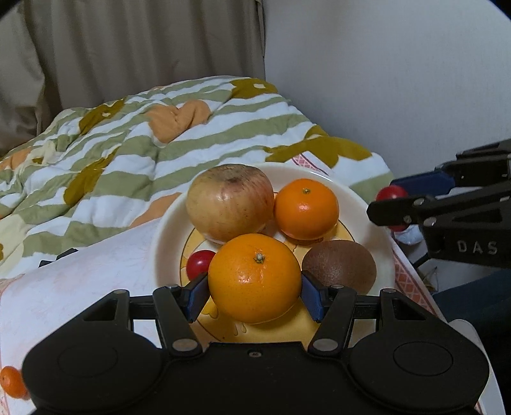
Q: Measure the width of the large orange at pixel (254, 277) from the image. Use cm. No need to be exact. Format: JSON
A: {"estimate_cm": 5}
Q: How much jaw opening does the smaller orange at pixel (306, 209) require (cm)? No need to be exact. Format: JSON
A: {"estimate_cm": 6}
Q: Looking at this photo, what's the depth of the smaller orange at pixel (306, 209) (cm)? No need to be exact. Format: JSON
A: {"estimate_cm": 19}
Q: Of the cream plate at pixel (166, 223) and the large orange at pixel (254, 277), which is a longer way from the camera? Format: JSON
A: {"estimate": "cream plate"}
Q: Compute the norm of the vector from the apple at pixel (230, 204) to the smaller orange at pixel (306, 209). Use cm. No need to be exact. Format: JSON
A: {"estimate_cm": 6}
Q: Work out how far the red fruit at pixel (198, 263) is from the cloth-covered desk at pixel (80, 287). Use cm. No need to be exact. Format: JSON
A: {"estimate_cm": 14}
